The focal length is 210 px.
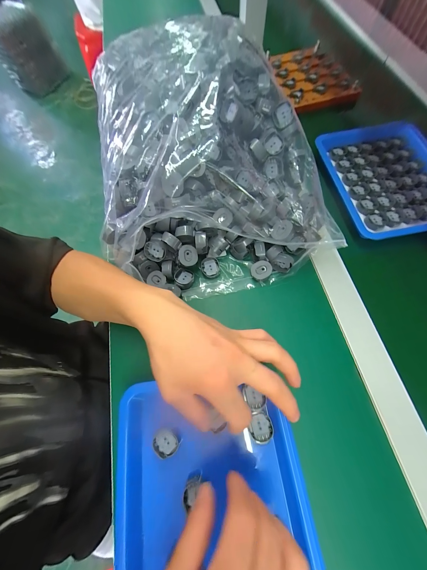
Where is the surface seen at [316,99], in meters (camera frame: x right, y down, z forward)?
(0.210, -0.380, 0.433)

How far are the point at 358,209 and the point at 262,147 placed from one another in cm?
19.1

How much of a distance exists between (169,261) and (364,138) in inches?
16.10

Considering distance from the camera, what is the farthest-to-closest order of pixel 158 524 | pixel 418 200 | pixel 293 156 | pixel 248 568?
pixel 418 200, pixel 293 156, pixel 158 524, pixel 248 568

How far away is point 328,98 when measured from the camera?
43.1cm

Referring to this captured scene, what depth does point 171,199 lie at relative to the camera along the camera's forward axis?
0.26 metres

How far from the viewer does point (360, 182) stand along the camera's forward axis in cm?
34.8

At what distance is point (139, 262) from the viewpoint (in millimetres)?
288

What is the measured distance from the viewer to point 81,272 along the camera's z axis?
0.859ft

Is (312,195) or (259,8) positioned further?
(259,8)

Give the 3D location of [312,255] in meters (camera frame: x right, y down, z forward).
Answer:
(0.126, -0.038, 0.269)

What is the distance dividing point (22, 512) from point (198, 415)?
0.22 m

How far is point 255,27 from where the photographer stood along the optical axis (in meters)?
0.35

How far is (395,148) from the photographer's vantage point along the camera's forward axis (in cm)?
36.5

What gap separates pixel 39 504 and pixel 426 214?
0.63 m

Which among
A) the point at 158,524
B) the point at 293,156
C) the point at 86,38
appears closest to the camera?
the point at 158,524

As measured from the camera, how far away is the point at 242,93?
277 millimetres

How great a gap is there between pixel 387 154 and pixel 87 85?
2.08 meters

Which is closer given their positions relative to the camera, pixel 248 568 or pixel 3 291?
pixel 248 568

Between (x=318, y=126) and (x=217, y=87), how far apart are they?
0.35m

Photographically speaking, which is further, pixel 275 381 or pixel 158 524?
pixel 158 524

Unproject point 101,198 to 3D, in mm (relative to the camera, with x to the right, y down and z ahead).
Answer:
(-613, -473, 1161)

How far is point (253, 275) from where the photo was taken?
0.29 meters
